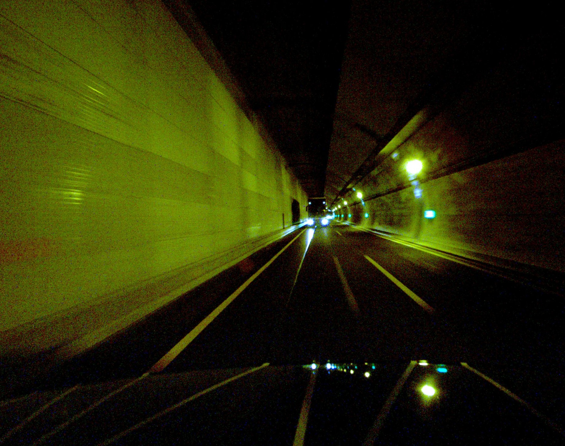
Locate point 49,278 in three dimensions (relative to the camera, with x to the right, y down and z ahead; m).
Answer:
(-3.14, 0.76, 4.39)

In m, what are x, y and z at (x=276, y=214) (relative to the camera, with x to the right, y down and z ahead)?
(-0.30, -0.72, 24.59)

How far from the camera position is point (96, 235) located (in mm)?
5230

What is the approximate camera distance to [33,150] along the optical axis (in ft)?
14.0

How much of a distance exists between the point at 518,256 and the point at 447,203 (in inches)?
196

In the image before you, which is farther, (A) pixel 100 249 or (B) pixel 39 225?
(A) pixel 100 249

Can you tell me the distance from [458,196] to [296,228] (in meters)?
22.8

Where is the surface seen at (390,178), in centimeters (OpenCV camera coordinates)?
(758, -309, 1884)

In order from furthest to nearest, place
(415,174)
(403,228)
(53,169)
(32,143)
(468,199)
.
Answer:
(403,228), (415,174), (468,199), (53,169), (32,143)

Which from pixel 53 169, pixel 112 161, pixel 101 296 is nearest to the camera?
pixel 53 169

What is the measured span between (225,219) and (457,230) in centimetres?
935

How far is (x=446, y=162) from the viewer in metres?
10.7

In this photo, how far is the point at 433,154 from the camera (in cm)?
1142

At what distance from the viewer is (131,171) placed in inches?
245

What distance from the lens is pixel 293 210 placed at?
39516 mm

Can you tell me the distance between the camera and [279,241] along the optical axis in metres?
19.0

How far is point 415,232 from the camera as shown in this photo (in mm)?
15596

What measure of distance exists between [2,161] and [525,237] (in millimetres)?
10460

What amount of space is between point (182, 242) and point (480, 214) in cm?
970

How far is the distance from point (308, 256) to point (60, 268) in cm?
836

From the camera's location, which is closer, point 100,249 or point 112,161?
point 100,249

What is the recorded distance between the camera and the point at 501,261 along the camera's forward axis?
760cm
